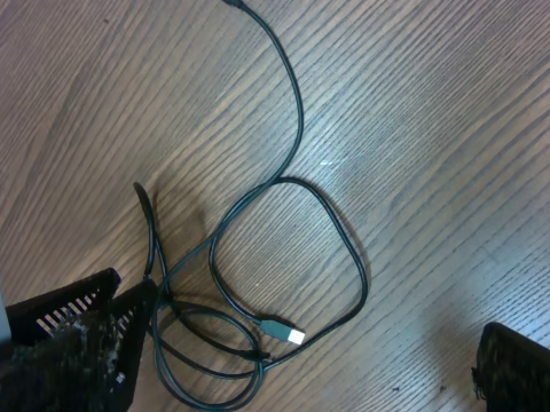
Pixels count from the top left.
(1) What is the distance between the camera and the point at [292, 20]?
Solution: about 0.299 meters
(2) how much deeper in the frame is the point at [300, 324] than the point at [141, 332]
Solution: about 0.083 meters
(3) Check whether the distance from the camera to the point at [356, 155] is below 0.4 meters.
Solution: yes
(4) Tell me the distance between the point at [7, 246] and the point at [157, 145].
Solution: about 0.219 meters
